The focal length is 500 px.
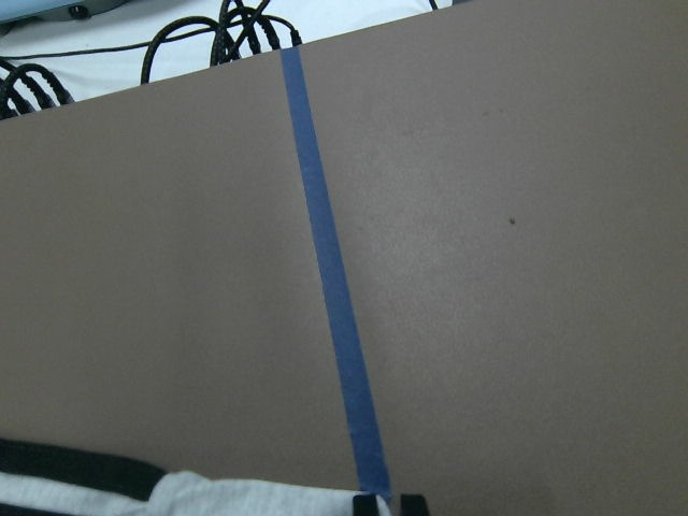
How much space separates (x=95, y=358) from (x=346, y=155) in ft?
0.46

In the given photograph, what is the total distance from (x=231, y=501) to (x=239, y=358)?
5.0 cm

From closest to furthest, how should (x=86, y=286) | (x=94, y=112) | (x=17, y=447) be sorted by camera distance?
(x=17, y=447) → (x=86, y=286) → (x=94, y=112)

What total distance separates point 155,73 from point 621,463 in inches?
17.30

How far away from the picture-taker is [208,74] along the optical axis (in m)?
0.27

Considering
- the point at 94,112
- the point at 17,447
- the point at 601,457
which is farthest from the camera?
the point at 94,112

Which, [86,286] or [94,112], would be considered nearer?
[86,286]

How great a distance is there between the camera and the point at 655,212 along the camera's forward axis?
198 millimetres

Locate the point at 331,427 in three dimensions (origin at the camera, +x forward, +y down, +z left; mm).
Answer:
(176, 61, 5)

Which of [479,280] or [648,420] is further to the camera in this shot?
[479,280]

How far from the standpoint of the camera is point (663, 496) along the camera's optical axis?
152mm

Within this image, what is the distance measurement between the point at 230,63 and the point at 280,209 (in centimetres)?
10.4

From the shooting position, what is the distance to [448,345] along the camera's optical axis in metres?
0.18

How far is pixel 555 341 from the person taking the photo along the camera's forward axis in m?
0.18

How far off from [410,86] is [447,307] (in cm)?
12.0

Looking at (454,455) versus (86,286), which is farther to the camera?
(86,286)

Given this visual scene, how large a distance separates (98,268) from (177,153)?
0.07m

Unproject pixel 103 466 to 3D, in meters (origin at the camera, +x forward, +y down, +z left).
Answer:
(0.180, 0.076, 0.088)

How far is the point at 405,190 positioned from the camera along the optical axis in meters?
0.22

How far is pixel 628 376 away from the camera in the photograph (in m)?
0.17

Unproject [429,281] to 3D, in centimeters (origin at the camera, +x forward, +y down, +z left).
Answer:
(19.7, 1.0, -3.3)

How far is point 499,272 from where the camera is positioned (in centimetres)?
19.5

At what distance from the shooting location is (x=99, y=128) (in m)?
0.26
